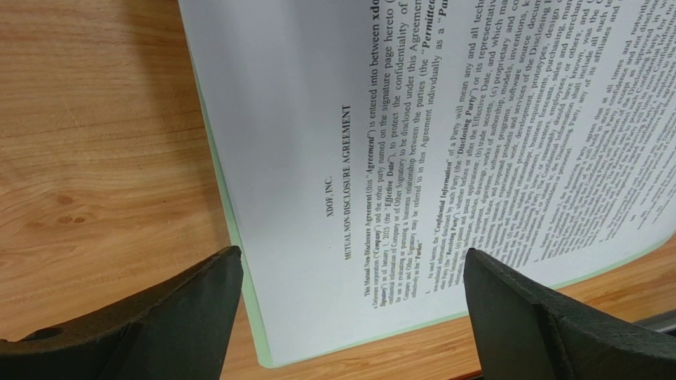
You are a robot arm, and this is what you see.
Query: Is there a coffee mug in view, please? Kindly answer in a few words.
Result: No, there isn't
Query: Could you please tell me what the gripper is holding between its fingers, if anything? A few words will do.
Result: Nothing, it's empty
Query: Need the camera-distance difference: the folder near (x=265, y=354) minus the point at (x=521, y=72).
Result: approximately 8.9cm
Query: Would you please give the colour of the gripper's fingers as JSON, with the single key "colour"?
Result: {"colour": "black"}
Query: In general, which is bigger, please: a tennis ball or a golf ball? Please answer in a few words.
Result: A tennis ball
